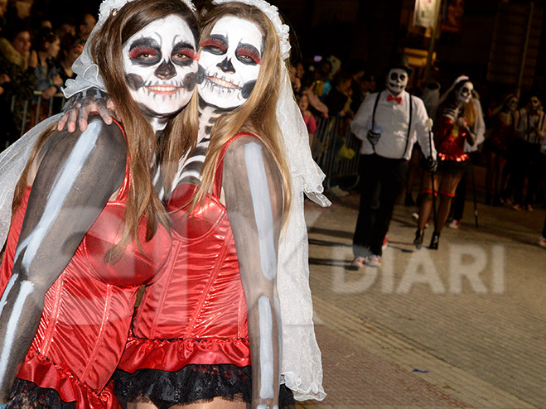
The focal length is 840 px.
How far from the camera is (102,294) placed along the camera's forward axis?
2325mm

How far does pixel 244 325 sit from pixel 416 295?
5593mm

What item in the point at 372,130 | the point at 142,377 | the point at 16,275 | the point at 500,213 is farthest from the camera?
the point at 500,213

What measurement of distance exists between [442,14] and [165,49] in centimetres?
1991

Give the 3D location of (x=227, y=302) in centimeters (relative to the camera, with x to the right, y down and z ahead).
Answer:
(-14, 30, 257)

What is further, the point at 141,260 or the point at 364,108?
the point at 364,108

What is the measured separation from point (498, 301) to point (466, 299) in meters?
0.33

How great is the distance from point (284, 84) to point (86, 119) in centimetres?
86

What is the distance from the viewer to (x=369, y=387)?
17.5 ft

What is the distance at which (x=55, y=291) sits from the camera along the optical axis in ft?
7.39

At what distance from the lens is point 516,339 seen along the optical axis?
22.8ft

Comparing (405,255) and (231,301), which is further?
(405,255)

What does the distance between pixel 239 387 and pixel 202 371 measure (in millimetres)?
117

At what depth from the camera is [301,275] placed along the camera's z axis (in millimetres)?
2729

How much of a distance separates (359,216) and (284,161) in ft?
20.6

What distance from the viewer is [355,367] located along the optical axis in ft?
18.6

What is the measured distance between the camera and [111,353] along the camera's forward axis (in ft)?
7.85

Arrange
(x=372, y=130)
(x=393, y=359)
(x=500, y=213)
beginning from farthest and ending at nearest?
(x=500, y=213), (x=372, y=130), (x=393, y=359)

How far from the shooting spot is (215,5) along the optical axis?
279cm

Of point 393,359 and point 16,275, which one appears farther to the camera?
point 393,359

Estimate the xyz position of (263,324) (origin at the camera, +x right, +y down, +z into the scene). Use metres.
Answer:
(-0.03, 0.33, 2.32)

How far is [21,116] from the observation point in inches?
333

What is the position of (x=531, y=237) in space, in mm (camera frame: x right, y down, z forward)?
(3746, 474, 12269)
